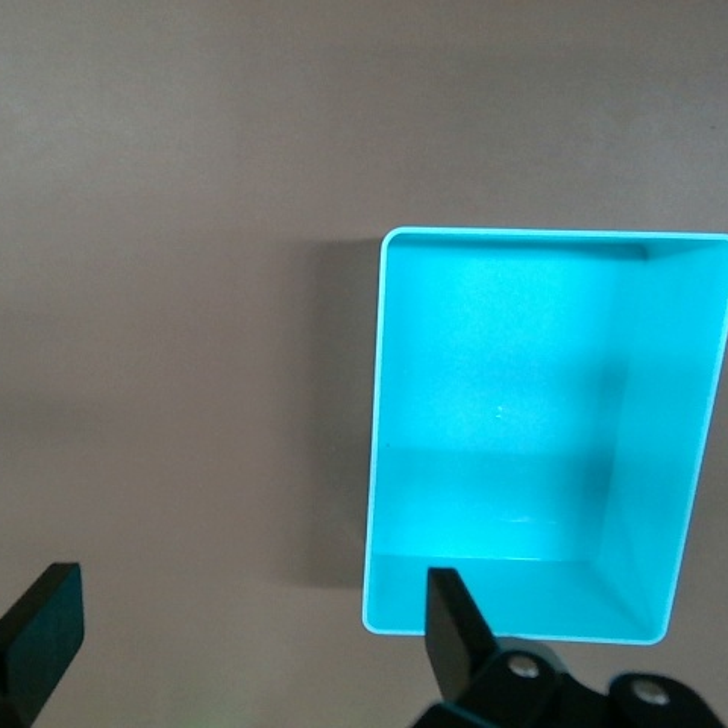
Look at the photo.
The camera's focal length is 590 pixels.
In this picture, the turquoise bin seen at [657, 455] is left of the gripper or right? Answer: right
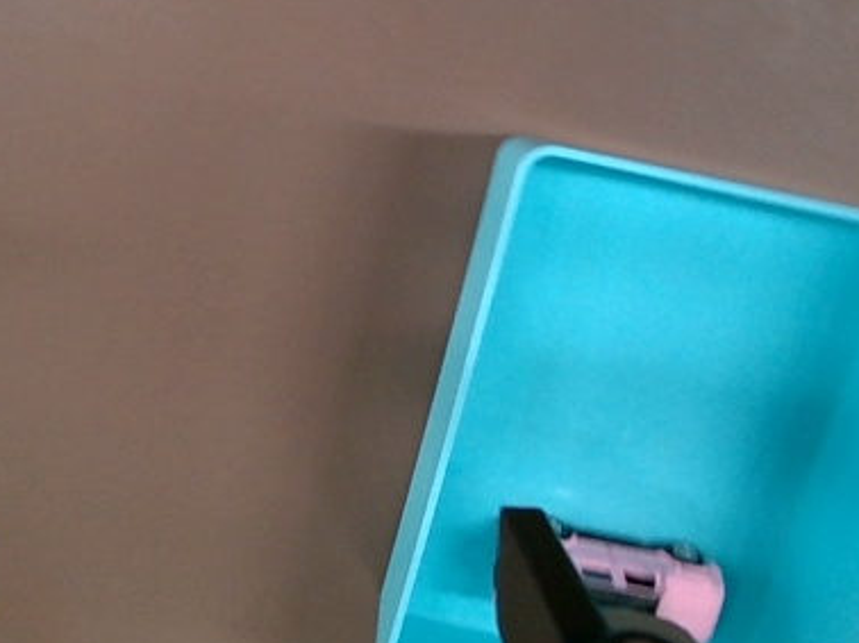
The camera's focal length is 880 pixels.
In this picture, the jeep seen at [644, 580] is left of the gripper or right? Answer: right
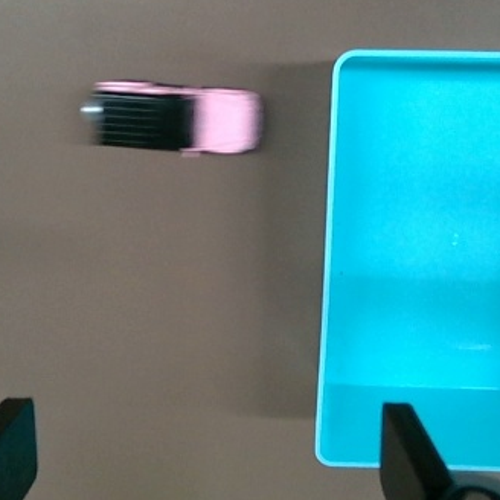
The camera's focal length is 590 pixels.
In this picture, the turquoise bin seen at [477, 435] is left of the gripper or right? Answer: right
